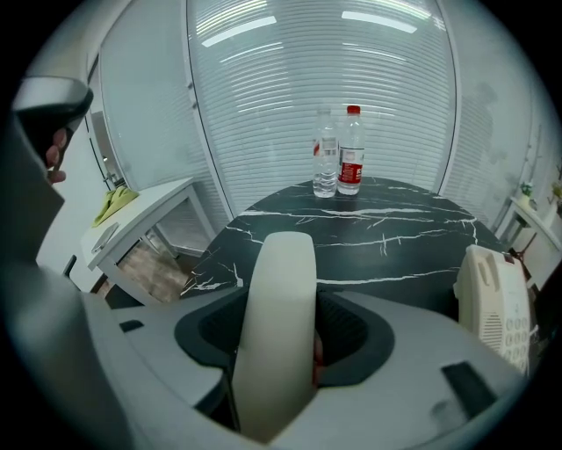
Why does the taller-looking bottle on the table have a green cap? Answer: Its cap is red, not green.
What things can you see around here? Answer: Bottles, a dark table, a telephone, a handset, blinds, a white table, yellow-green cloth, plants
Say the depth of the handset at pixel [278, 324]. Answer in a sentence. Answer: That's 3.3 inches.
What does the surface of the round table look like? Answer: It is dark with white, marble-like veins running across it.
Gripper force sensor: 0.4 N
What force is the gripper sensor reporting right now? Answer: 0.4 N
